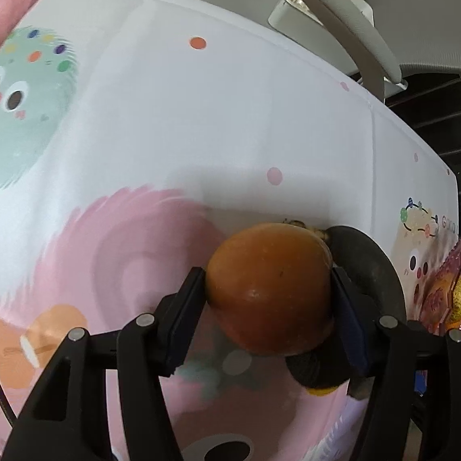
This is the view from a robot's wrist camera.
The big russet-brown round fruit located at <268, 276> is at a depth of 0.090 m.
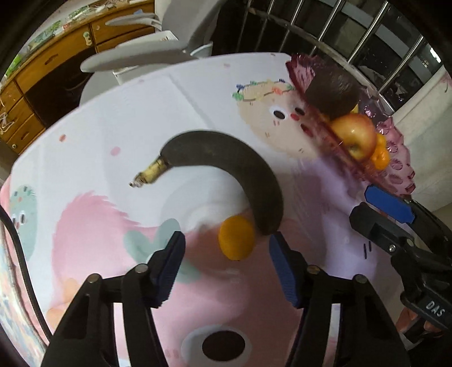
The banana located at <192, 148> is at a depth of 0.150 m.
